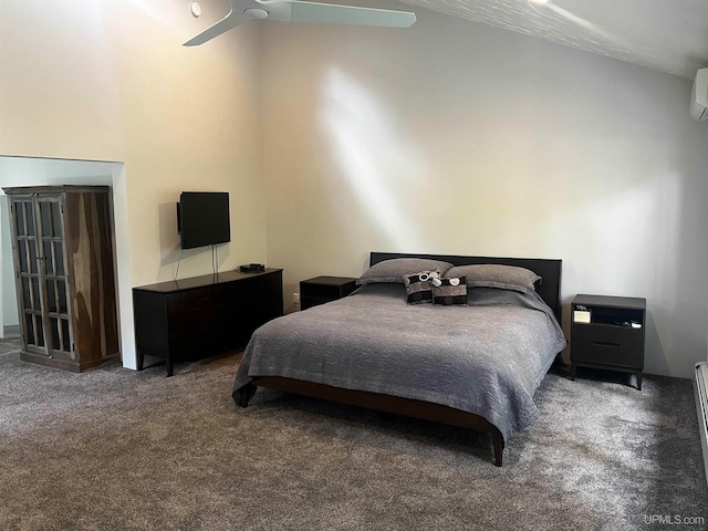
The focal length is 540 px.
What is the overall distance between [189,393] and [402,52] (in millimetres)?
3633

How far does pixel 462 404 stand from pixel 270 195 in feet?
12.6

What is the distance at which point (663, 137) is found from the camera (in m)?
4.23

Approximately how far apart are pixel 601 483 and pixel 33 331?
4772mm

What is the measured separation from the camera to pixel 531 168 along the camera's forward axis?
4734mm

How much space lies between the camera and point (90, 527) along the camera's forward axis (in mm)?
2473

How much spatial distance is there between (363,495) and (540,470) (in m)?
0.98

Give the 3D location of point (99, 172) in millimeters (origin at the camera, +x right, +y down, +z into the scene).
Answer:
(-2276, -834, 4832)

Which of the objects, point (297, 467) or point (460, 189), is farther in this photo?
point (460, 189)

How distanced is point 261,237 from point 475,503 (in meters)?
4.20

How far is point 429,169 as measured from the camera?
5180 millimetres

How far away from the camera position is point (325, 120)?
571cm

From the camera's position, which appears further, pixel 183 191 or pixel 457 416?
pixel 183 191

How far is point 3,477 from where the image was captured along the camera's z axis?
2.91m

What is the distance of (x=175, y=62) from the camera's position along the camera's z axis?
4.94 metres

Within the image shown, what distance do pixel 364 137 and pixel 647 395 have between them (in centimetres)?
341

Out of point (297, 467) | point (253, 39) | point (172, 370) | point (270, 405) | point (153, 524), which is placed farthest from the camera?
point (253, 39)

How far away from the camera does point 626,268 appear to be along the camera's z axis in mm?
4430

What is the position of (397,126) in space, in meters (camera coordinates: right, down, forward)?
(0.43, -1.36, 5.30)

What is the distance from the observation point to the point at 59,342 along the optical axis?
4.81m

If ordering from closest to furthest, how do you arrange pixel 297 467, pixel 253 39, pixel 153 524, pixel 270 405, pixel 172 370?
pixel 153 524 < pixel 297 467 < pixel 270 405 < pixel 172 370 < pixel 253 39

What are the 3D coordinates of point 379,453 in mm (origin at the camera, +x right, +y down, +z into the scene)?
(151, 1092, 3152)

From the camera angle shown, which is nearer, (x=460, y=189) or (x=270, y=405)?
(x=270, y=405)
